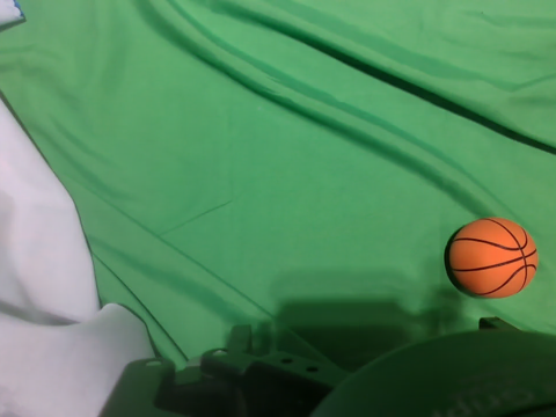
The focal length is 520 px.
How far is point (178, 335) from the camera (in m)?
0.42
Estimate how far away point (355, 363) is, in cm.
42.4
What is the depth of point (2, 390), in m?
0.31
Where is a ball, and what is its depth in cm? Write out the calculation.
Position in the image: (494, 258)
Edge pixels: (493, 218), (493, 297)
Apparent size = 297 - 218 = 79 px
Physical size ≈ 5.7 cm
Distance = focal length * physical size / apparent size = 520 * 5.7 / 79 = 37.5 cm
